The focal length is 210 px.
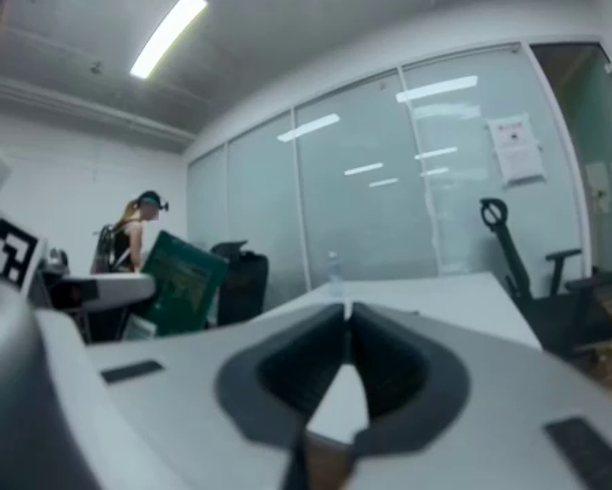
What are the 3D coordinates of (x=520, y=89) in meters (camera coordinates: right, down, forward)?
(1.487, -1.048, 0.686)

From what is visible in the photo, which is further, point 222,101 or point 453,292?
point 222,101

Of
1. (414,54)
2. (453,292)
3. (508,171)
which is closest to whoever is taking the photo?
(453,292)

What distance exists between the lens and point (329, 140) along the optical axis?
1626 mm

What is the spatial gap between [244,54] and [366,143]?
2407 mm

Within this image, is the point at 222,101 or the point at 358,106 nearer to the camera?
the point at 358,106

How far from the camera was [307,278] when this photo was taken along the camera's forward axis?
73.51 inches

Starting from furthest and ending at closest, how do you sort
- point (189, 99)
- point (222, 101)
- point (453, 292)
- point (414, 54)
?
point (189, 99)
point (222, 101)
point (414, 54)
point (453, 292)

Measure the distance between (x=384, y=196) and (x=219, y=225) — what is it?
2.082 m

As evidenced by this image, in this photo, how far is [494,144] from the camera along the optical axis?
0.899 m

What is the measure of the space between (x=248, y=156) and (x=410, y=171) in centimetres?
179.0

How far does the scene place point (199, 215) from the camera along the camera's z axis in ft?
9.660

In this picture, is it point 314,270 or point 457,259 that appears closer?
point 457,259

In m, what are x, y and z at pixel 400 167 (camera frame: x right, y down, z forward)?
(0.678, -0.553, 1.311)

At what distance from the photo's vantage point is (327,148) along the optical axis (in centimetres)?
164.0

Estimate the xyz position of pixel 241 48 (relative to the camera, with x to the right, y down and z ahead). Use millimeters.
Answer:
(-1030, -2577, 2047)

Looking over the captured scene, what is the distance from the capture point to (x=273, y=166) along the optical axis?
2.022 metres

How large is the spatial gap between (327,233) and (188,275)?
1.530 m

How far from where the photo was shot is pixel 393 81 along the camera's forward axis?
1.230 m

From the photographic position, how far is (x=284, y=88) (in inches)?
74.57

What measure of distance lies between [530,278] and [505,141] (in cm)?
95.8

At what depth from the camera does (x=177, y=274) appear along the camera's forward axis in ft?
0.724

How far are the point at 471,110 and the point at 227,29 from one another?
296.8 cm
